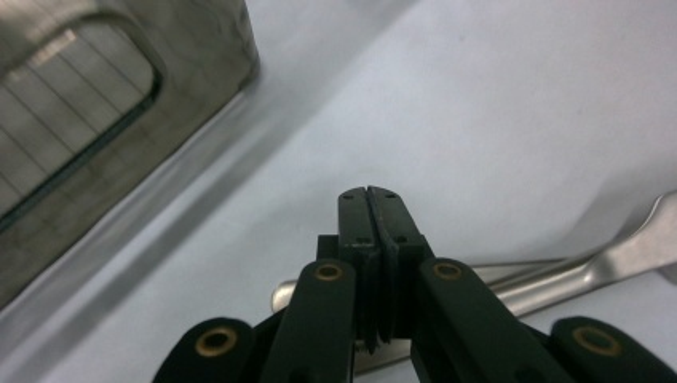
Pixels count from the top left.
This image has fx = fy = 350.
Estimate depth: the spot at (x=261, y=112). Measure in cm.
12.7
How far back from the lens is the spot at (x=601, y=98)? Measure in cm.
13.5
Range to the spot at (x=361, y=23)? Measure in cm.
13.8
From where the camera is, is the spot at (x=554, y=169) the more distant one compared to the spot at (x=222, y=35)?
yes
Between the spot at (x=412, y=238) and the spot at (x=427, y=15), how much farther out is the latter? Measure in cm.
6.5
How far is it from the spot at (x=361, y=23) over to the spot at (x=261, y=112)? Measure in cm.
5.5
